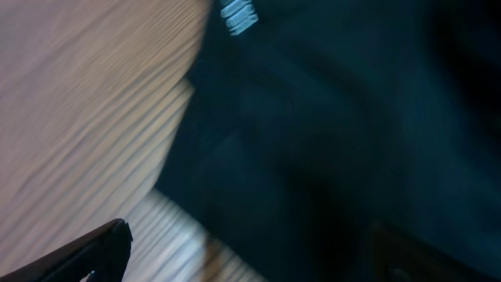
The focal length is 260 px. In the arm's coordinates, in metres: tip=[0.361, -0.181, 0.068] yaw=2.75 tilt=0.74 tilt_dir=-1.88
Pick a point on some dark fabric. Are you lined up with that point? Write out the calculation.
Dark fabric: at (337, 136)
Where the gripper would land if it went straight down: (257, 227)
Gap right in the picture ≈ 0.057 m
Gap up in the picture ≈ 0.062 m
Picture right, in the arm's axes = (cos(yaw), sin(yaw)) = (cos(2.75), sin(2.75)) = (-0.924, 0.382)
Picture up, in the arm's axes = (-sin(yaw), cos(yaw)) = (-0.382, -0.924)
Move = gap right × picture right + gap up × picture up = 0.057 × (-0.924, 0.382) + 0.062 × (-0.382, -0.924) = (-0.076, -0.036) m
New position = tip + move = (0.361, -0.181) + (-0.076, -0.036) = (0.285, -0.217) m
Distance to move = √((-0.076)² + (-0.036)²) = 0.084 m
Lined up (within 0.02 m)? 0.084 ≥ 0.02, so no
